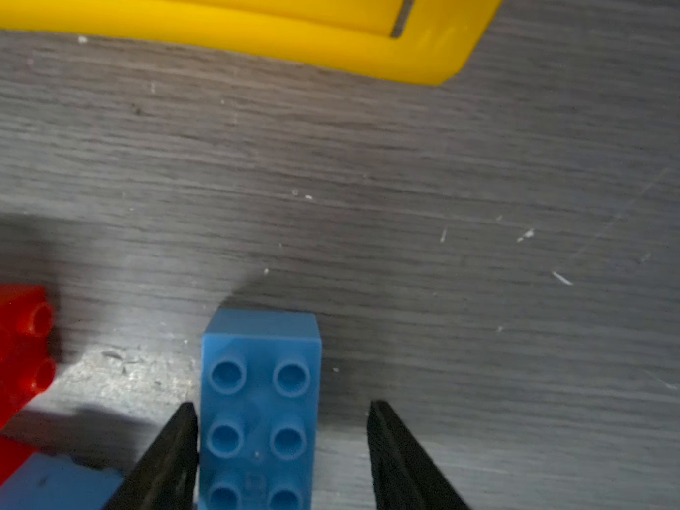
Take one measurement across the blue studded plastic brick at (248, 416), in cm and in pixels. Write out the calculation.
Real span ≈ 3.0 cm
Edges: (201, 415), (317, 418)
Apparent span = √((317 - 201)² + (418 - 415)²) = 116 px
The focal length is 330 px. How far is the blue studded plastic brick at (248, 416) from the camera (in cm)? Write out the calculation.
Depth = focal length · real span / apparent span = 330 · 3.0 / 116 = 8.5 cm
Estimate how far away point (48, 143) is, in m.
0.098
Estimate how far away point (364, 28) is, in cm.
6.3
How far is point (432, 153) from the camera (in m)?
0.098
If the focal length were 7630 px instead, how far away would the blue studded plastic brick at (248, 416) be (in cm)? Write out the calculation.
Depth = focal length · real span / apparent span = 7630 · 3.0 / 116 = 197.3 cm
